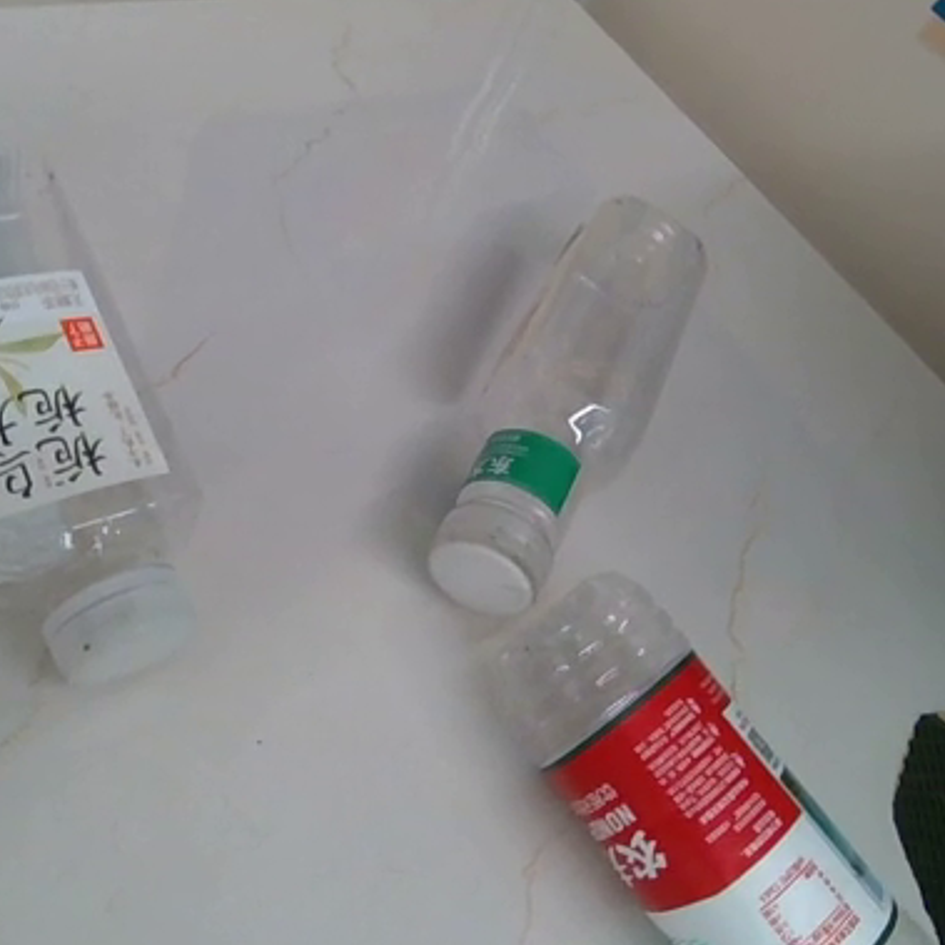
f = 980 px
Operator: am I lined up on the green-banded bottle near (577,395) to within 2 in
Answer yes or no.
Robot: no
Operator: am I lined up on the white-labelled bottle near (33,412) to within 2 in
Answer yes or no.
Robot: no
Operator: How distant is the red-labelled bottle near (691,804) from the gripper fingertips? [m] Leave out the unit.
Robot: 0.220
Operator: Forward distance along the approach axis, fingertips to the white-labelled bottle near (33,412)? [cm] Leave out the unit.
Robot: 18.5
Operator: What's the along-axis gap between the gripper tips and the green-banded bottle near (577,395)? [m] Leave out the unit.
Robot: 0.261
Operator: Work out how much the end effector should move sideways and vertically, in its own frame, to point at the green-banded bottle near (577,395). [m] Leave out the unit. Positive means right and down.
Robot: (0.065, 0.085)
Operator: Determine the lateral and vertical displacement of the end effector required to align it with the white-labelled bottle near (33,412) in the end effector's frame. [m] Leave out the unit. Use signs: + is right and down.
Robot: (-0.108, 0.055)
